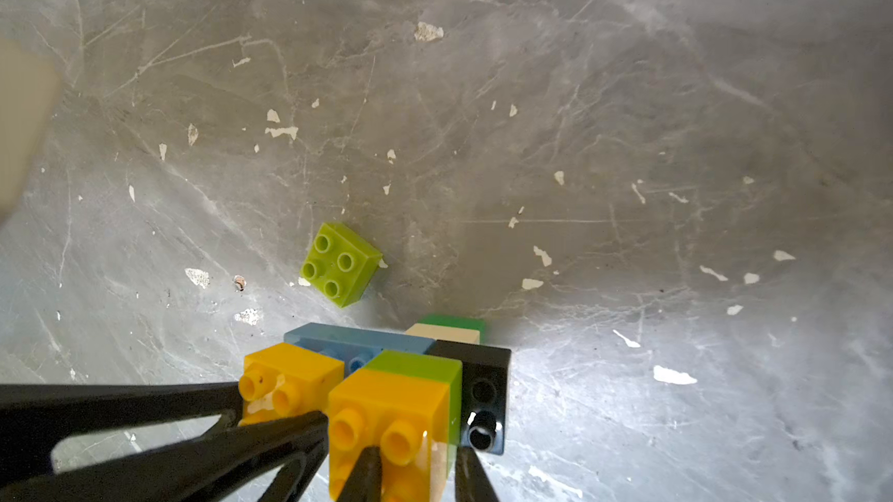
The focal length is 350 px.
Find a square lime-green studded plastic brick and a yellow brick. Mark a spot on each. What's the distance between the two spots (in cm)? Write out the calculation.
Square lime-green studded plastic brick: pixel (340, 264), depth ≈ 17.8 cm
Yellow brick: pixel (388, 410), depth ≈ 9.1 cm
Difference across the image ≈ 4.8 cm
Depth difference = 17.8 − 9.1 = 8.7 cm
Total distance = √(difference across the image² + depth difference²) = √(4.8² + 8.7²) = 9.9 cm
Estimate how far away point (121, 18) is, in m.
0.237
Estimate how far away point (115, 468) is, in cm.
7.5
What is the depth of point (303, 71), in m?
0.198
